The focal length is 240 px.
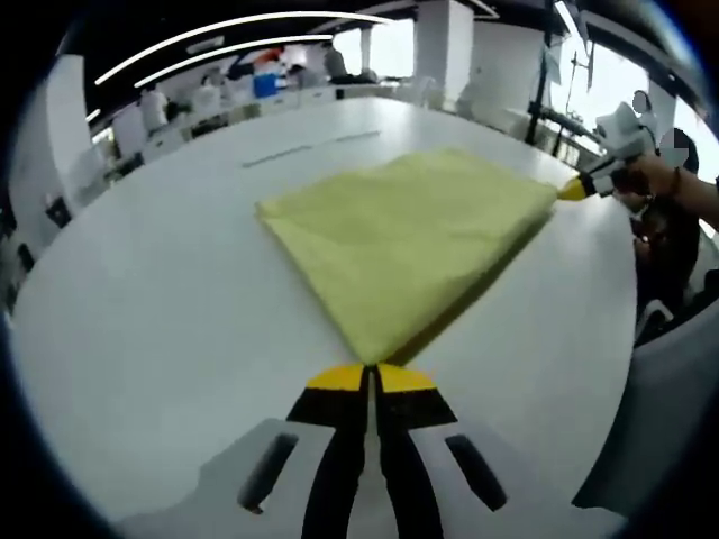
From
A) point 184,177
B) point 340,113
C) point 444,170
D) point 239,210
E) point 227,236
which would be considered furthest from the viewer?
point 340,113

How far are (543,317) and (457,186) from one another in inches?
7.32

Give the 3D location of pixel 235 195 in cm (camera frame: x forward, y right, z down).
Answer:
(27.5, -17.8, -9.1)

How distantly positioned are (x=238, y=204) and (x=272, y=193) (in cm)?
4.5

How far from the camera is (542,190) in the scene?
0.272 meters

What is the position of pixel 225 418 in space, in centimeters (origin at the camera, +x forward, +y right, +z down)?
(9.9, -8.4, 9.0)

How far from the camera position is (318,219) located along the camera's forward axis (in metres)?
0.222

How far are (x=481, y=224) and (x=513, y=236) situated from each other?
1.54 inches

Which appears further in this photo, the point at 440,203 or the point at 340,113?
the point at 340,113

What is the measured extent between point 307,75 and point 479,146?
4.333 m

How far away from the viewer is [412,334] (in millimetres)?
136

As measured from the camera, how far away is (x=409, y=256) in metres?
0.176

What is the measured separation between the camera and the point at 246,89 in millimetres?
1553

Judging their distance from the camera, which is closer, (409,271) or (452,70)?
(409,271)

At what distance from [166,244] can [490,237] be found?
1.154 ft

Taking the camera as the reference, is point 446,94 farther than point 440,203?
Yes

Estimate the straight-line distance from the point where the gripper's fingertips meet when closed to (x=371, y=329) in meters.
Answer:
0.017

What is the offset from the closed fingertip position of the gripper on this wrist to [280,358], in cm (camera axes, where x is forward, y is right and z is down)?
(0.6, -5.1, 0.8)

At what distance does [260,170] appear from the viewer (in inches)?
13.07

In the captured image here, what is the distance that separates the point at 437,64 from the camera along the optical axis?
2899 millimetres

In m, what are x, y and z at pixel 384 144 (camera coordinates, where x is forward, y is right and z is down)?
(0.407, 0.031, -0.224)

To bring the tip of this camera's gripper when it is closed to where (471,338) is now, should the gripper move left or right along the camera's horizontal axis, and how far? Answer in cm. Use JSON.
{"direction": "right", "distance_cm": 7.0}

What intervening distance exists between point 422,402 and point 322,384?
0.042m

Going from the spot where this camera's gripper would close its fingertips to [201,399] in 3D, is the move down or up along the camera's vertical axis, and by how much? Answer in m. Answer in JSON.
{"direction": "down", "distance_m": 0.034}

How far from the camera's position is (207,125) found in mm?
2875

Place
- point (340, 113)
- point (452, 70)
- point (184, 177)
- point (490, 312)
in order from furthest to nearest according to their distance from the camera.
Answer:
1. point (452, 70)
2. point (340, 113)
3. point (184, 177)
4. point (490, 312)

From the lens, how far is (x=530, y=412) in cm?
9.9
